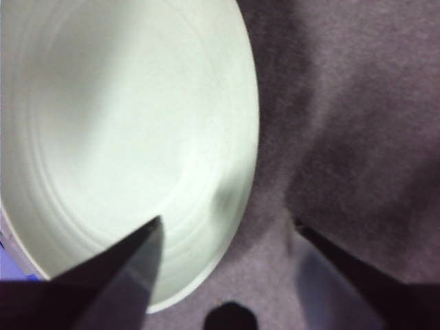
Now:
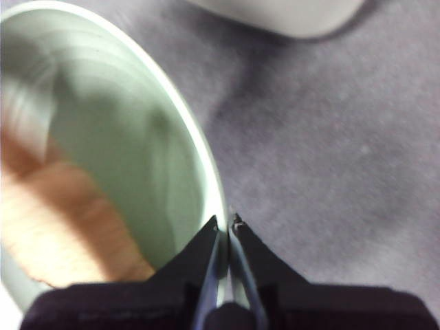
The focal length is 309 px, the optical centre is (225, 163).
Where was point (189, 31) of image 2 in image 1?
out of view
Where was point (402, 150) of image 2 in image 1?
[372, 77]
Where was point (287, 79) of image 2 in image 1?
out of view
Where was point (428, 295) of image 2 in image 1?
out of view
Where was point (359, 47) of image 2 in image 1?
out of view
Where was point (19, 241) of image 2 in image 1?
out of view
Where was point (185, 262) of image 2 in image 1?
on the gripper
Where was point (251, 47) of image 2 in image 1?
out of view
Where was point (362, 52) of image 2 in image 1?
out of view
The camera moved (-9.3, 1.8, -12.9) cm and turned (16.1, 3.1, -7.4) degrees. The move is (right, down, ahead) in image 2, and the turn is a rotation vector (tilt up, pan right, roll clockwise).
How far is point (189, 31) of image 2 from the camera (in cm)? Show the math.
Same point in image 1: out of view, so can't triangulate
Depth ≈ 37.5 cm
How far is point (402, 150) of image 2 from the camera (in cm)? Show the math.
Same point in image 1: (372, 77)
Lens distortion: small
With the camera's turn undone = (372, 77) rotated by (-16.1, -3.1, 7.4) degrees = (352, 184)
Parallax in x = 352 - 402 = -50 px
Pixels from centre = 352 - 225 = 127 px
Depth = (focal length * move right - pixels from centre * move ahead) / parallax = (309 * (-9.3) - 127 * (-12.9)) / (-50) = (-2873.7 - (-1638.3)) / (-50) = -1235.4 / (-50) = 24.7 cm
